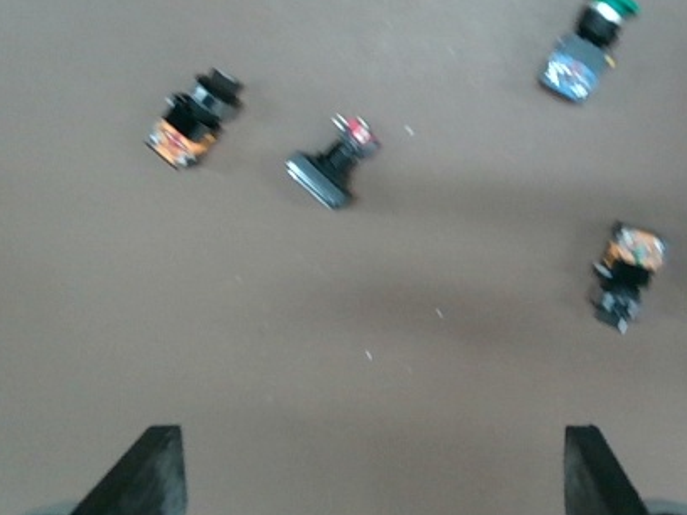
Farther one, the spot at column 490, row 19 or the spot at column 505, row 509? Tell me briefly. The farther one is the spot at column 505, row 509.
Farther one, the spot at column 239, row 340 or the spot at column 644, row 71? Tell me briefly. The farther one is the spot at column 239, row 340.
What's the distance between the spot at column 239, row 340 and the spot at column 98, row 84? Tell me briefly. About 23 cm apart.
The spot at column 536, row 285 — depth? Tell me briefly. Depth: 50 cm.
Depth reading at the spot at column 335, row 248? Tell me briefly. Maybe 52 cm.
